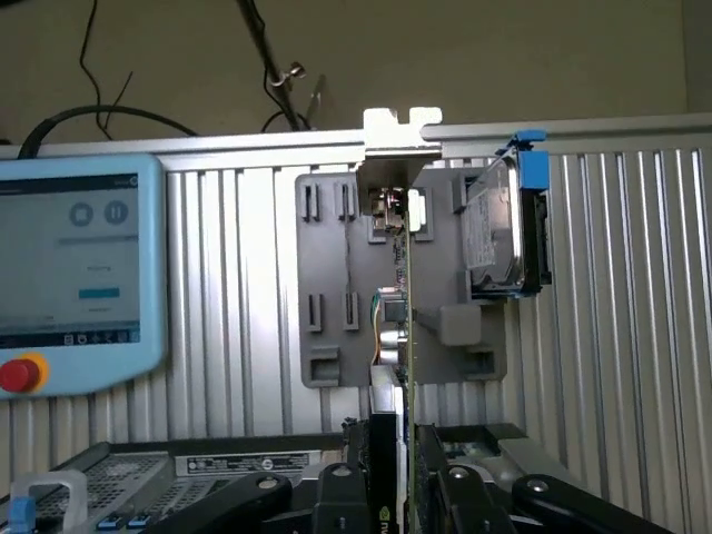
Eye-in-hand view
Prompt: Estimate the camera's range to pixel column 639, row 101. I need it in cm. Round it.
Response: Its depth is about 133 centimetres.

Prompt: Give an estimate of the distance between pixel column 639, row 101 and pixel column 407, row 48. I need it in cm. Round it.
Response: Looks like 73 centimetres.

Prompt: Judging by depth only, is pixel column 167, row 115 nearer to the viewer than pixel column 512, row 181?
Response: no

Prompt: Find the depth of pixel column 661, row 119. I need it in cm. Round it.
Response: Depth: 46 centimetres.

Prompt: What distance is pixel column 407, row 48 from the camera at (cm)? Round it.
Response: I'd estimate 135 centimetres.

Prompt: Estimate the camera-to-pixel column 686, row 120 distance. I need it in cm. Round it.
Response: About 46 centimetres.

